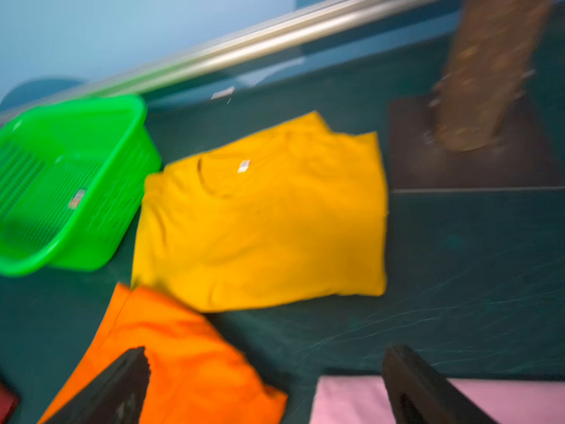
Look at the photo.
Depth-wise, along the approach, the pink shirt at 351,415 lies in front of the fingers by 0.060m.
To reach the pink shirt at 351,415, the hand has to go right.
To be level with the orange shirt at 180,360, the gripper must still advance 0.112m.
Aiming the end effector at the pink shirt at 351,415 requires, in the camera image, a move down.
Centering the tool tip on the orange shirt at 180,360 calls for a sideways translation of 0.080m to the left.
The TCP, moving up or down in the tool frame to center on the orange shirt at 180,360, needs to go 0.141m down.
